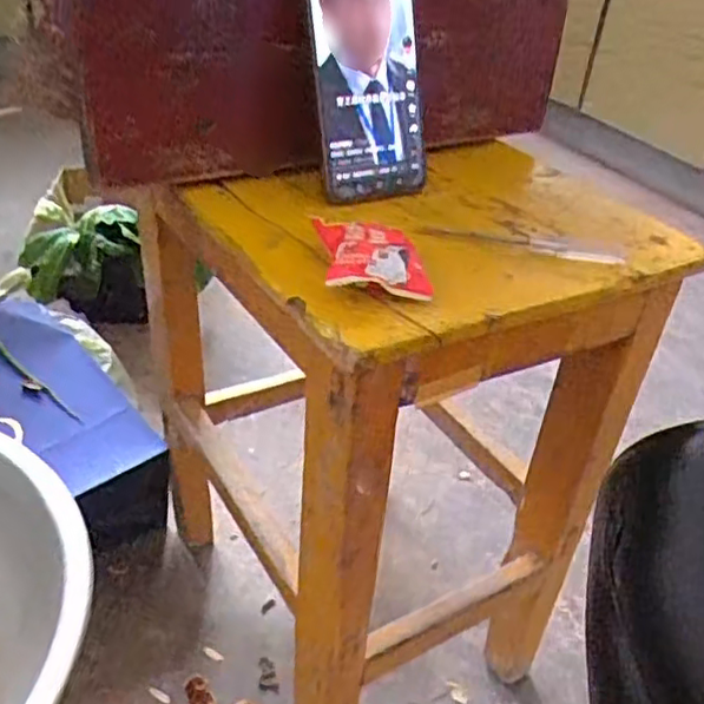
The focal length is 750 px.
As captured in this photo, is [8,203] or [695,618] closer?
[695,618]

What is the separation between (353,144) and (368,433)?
0.19 meters

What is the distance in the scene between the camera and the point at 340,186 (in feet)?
1.56

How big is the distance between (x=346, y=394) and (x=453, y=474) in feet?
2.22

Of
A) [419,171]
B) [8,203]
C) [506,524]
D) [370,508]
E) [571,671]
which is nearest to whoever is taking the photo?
[370,508]

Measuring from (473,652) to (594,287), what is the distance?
49.3 centimetres

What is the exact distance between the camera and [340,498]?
41.3 cm

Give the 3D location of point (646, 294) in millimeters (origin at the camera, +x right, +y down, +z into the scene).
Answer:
(177, -35, 448)

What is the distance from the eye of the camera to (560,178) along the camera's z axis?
0.56 meters

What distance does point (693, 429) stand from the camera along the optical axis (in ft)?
1.39

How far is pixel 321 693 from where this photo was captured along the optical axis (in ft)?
1.82

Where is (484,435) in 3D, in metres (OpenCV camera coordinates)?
(0.212, 0.134, 1.194)

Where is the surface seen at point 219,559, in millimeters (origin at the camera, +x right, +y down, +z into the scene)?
(-156, 246, 888)

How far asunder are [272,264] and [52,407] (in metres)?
0.52

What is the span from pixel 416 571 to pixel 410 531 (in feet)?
0.22

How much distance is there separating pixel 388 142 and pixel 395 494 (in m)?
0.61

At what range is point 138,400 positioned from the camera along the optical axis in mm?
1098

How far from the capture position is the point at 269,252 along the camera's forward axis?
1.333 ft

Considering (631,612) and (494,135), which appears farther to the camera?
(494,135)

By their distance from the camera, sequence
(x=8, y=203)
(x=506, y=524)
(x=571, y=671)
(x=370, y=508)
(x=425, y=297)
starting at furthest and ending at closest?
(x=8, y=203)
(x=506, y=524)
(x=571, y=671)
(x=370, y=508)
(x=425, y=297)

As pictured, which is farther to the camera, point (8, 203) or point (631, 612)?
point (8, 203)

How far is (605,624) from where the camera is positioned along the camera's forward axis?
1.509ft

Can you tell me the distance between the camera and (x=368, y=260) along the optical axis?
36.7 centimetres
